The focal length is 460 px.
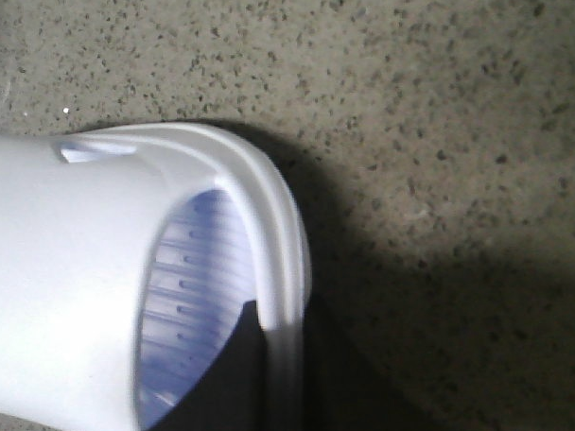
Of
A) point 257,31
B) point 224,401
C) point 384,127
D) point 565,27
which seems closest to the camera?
point 224,401

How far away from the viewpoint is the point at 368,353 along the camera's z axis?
0.131m

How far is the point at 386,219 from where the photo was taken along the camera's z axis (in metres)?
0.128

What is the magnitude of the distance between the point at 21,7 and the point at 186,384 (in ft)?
0.677

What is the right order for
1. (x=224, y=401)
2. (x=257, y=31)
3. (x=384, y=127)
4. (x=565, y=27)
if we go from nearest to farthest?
(x=224, y=401), (x=565, y=27), (x=384, y=127), (x=257, y=31)

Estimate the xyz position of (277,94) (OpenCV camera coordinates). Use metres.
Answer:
(-0.003, -0.039, 0.147)

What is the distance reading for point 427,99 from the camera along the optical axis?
121mm

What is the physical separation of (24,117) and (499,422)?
0.766 feet

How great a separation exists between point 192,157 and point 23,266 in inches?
2.07

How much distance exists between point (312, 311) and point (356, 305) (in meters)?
0.032

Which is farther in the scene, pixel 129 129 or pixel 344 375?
pixel 129 129

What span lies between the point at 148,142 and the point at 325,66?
0.186 feet

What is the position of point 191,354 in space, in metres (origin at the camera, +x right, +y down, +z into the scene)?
(-0.027, 0.040, 0.133)

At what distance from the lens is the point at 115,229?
0.384 feet

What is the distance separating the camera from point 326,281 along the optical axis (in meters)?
0.137

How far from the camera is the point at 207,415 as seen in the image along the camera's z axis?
6.8cm

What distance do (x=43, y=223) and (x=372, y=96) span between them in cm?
9.6

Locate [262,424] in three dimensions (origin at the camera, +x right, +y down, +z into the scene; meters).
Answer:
(-0.005, 0.038, 0.086)

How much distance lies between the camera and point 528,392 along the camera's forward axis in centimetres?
10.9

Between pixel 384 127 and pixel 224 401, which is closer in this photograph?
pixel 224 401

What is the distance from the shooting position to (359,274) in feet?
0.433

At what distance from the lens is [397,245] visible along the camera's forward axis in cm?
12.6

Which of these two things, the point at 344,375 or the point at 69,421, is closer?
the point at 344,375
